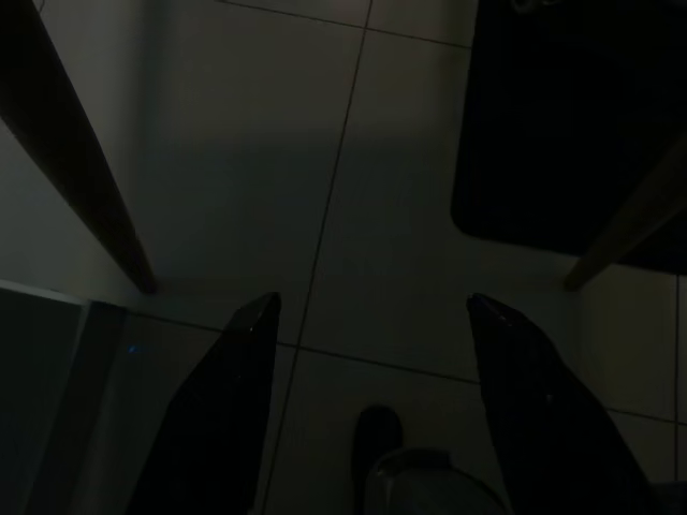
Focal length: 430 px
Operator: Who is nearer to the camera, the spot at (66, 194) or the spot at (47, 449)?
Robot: the spot at (66, 194)
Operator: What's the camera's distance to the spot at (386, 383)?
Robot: roughly 64.5cm
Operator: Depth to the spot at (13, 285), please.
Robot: roughly 48.8cm
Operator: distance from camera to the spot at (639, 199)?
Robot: roughly 45.8cm
